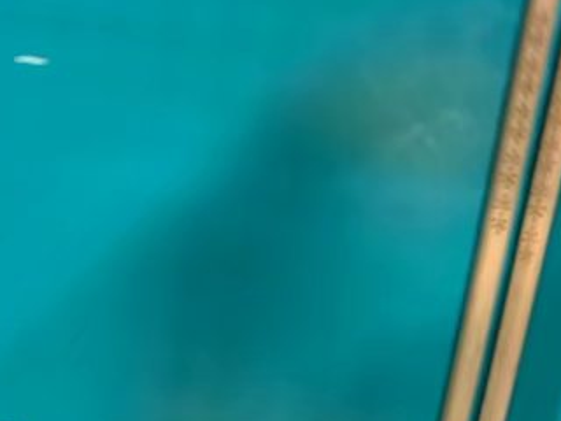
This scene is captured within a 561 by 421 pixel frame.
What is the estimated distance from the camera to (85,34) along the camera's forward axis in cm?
17.8

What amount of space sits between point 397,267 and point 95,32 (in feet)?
0.387

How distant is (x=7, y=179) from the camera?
0.182 metres

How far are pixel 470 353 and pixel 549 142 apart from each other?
0.209 ft

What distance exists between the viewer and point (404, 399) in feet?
0.572

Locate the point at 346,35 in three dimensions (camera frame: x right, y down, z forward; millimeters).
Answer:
(19, -51, 172)

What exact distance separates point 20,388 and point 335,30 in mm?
155

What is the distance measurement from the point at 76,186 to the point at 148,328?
51 mm

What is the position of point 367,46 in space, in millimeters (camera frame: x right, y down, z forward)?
(25, -47, 172)

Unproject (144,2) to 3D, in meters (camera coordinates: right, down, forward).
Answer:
(-0.042, -0.064, 0.176)

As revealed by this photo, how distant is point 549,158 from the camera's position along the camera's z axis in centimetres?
16.5

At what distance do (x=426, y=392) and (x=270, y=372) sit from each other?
0.157 feet

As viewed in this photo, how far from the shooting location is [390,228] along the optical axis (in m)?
0.173

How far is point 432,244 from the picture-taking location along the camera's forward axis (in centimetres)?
17.2

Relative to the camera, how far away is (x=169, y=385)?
18.0 centimetres

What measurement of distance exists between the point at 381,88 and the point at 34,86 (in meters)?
0.109

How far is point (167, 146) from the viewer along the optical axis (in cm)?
17.7

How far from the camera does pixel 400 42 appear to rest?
171 millimetres
